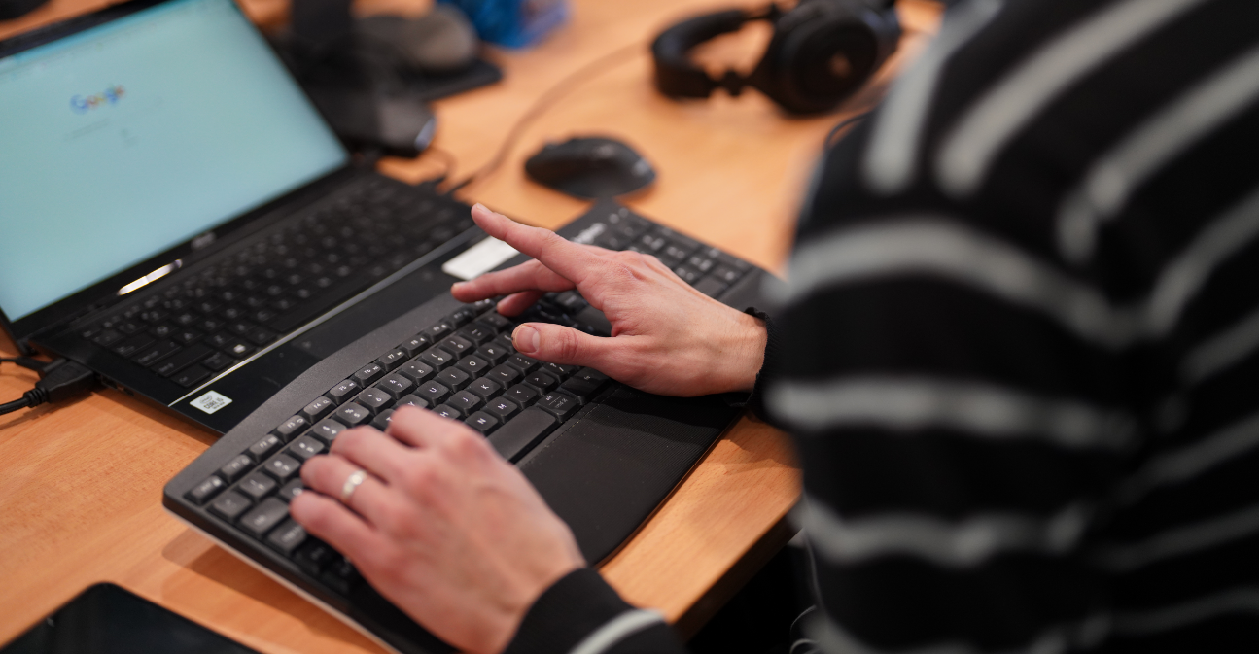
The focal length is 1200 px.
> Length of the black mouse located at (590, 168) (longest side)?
Judging from the image, the black mouse located at (590, 168) is about 100 mm long.
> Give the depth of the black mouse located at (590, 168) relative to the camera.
The depth of the black mouse located at (590, 168) is 926 mm.
